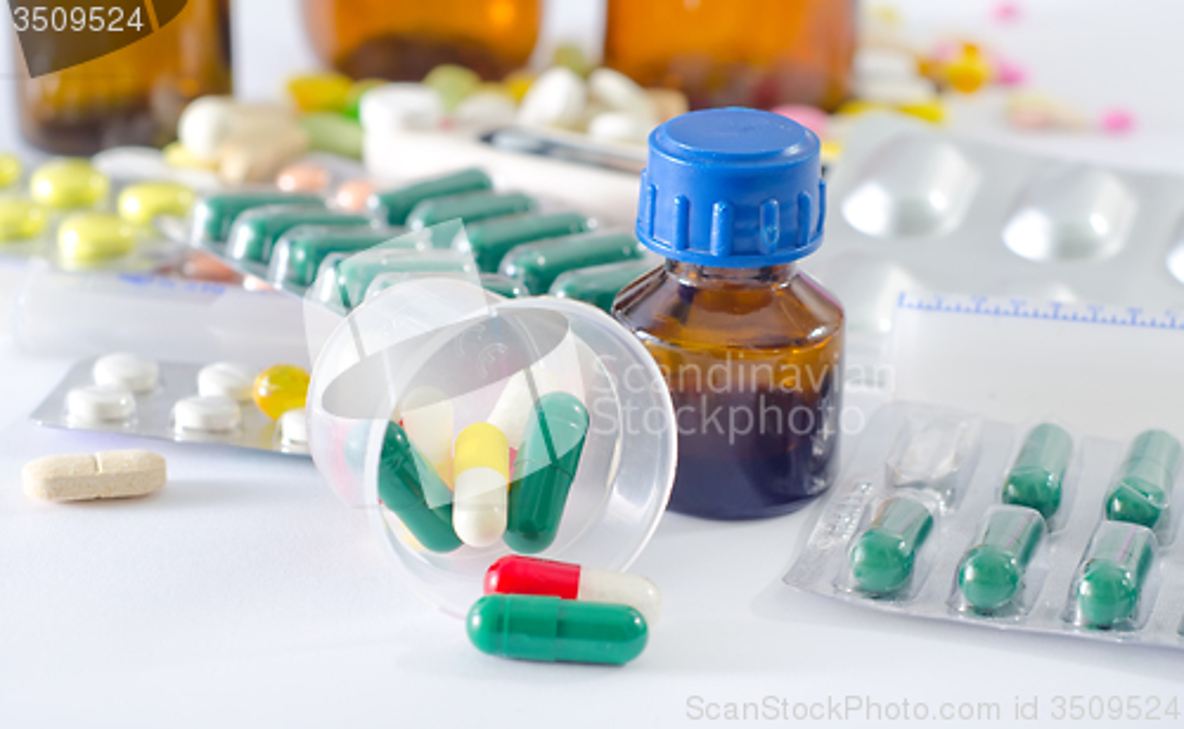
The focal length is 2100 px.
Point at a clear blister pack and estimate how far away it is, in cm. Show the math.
Position in the image: (171, 403)
Edges: (50, 391), (306, 420)
Span in the image = sqrt((306 - 50)^2 + (420 - 391)^2) = 258 px
True span: about 3.6 cm
Distance = focal length * true span / span in the image = 2100 * 3.6 / 258 = 29.3 cm
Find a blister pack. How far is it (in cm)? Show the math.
Position in the image: (415, 240)
Edges: (188, 235), (657, 263)
Span in the image = sqrt((657 - 188)^2 + (263 - 235)^2) = 470 px
True span: about 7.2 cm
Distance = focal length * true span / span in the image = 2100 * 7.2 / 470 = 32.2 cm
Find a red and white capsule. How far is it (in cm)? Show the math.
Position in the image: (574, 583)
Edges: (488, 571), (661, 597)
Span in the image = sqrt((661 - 488)^2 + (597 - 571)^2) = 175 px
True span: about 2.0 cm
Distance = focal length * true span / span in the image = 2100 * 2.0 / 175 = 24.0 cm
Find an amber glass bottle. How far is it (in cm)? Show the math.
Position in the image: (742, 313)
Edges: (718, 110), (761, 512)
Span in the image = sqrt((761 - 718)^2 + (512 - 110)^2) = 404 px
True span: about 5.1 cm
Distance = focal length * true span / span in the image = 2100 * 5.1 / 404 = 26.5 cm
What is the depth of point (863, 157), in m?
0.343
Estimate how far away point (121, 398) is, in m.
0.291
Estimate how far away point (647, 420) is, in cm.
26.3
